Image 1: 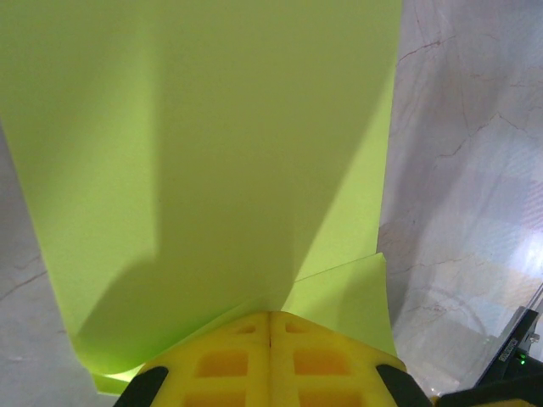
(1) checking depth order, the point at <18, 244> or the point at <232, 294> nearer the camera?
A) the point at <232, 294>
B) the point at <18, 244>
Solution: B) the point at <18, 244>
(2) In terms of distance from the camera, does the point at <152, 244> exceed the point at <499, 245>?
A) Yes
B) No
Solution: B) No
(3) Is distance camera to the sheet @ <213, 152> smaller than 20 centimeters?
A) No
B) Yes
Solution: B) Yes
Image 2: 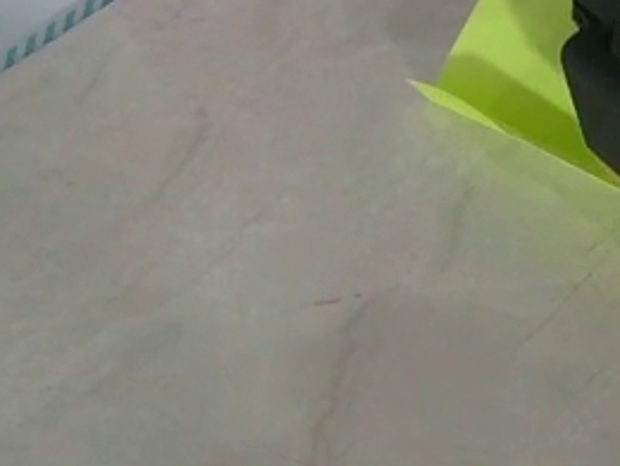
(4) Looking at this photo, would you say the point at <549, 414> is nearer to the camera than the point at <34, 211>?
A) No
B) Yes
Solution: B) Yes
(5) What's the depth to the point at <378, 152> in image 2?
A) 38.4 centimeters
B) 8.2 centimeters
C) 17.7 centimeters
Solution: A) 38.4 centimeters
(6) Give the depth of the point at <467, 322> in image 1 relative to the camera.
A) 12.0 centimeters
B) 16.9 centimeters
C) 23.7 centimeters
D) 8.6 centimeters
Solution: C) 23.7 centimeters
